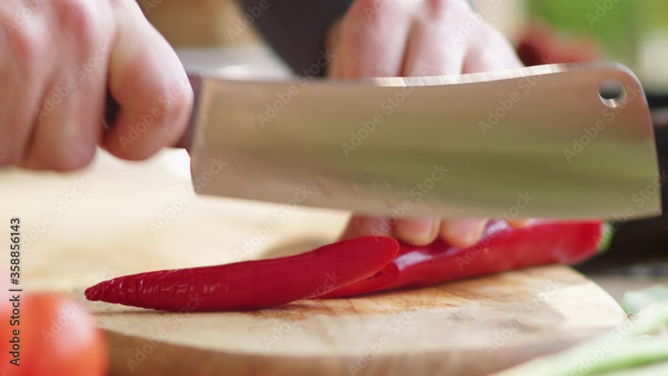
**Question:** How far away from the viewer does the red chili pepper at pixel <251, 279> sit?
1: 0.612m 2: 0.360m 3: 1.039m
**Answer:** 2

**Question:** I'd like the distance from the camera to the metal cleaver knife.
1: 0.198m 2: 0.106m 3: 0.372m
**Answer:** 3

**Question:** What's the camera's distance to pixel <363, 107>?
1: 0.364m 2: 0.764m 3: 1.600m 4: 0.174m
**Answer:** 1

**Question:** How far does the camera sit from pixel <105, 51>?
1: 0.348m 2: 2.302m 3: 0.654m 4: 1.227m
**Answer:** 1

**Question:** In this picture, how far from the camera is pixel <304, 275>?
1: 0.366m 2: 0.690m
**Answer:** 1

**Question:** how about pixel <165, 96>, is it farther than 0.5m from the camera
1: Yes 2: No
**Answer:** 2

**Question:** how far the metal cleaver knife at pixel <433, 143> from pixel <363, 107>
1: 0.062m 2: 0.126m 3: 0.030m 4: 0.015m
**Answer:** 3

